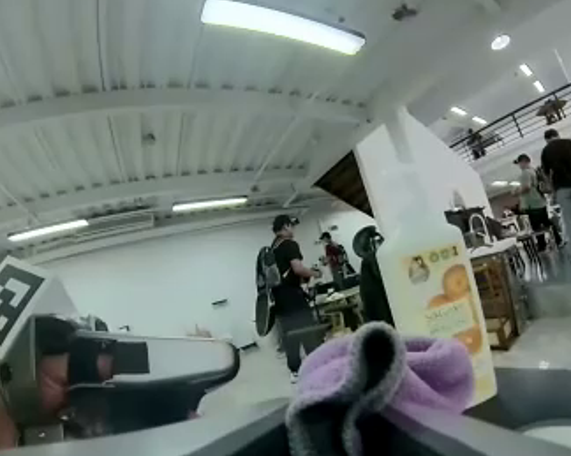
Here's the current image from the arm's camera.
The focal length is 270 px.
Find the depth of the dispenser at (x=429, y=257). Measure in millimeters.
It's about 253 mm away.
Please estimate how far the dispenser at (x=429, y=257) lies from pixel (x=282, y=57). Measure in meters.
It's about 2.526 m.
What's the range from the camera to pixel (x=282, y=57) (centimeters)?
Roughly 223.9 cm.
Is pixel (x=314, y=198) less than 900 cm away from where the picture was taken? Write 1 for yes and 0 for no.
1
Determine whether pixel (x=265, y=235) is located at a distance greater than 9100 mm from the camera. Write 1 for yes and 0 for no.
0
